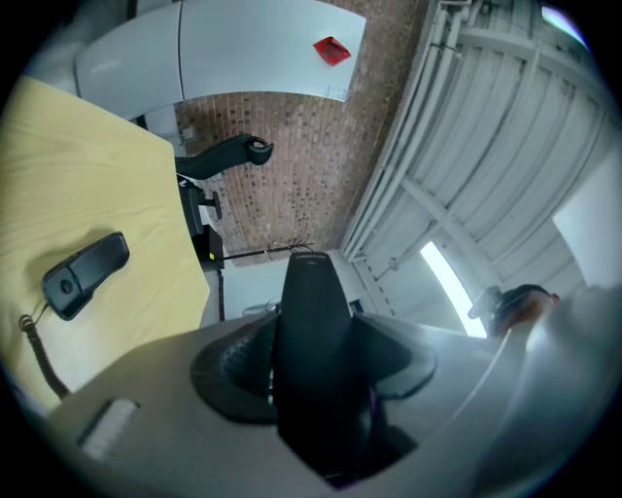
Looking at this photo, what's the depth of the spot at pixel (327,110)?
It's about 1.03 m away.
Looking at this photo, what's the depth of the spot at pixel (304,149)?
It's about 1.28 m away.
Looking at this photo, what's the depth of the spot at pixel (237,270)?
It's about 2.54 m away.
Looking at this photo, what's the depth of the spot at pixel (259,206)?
It's about 1.69 m away.
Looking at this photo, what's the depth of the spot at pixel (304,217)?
It's about 2.08 m away.
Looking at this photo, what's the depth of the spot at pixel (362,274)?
It's about 2.70 m away.
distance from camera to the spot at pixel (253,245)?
Close to 2.22 m.
